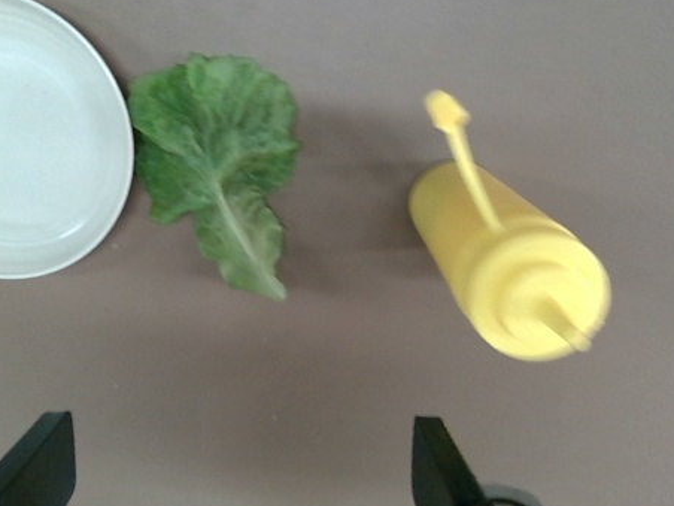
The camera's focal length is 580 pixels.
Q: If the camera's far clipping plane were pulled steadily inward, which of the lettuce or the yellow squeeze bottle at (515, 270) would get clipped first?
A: the lettuce
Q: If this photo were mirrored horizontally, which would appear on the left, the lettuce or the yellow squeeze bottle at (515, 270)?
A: the yellow squeeze bottle
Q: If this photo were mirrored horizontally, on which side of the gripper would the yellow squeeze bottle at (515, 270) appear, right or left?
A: left
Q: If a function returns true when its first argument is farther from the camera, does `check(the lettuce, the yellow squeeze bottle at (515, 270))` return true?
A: yes
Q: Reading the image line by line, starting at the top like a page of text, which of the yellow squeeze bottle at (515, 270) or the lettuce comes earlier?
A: the lettuce
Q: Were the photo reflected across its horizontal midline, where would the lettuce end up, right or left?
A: left
